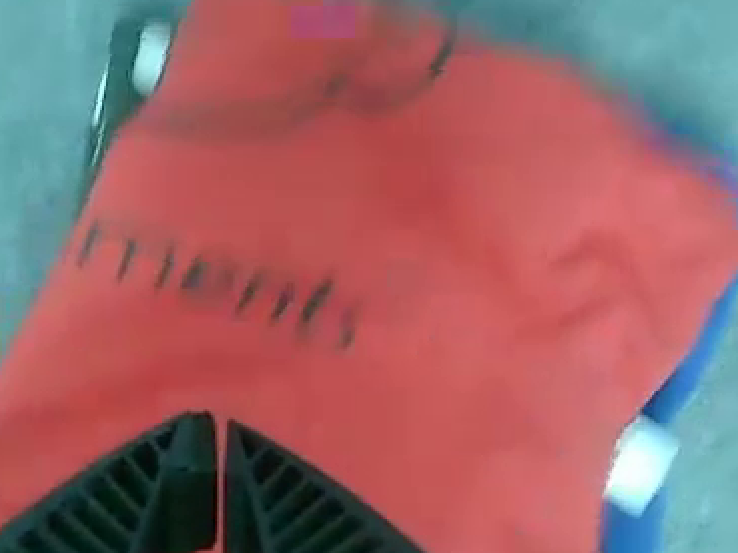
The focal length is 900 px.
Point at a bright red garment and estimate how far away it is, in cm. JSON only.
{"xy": [440, 285], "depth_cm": 20.5}
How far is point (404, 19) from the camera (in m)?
0.210
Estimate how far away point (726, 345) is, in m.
0.261
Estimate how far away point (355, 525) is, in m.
0.108
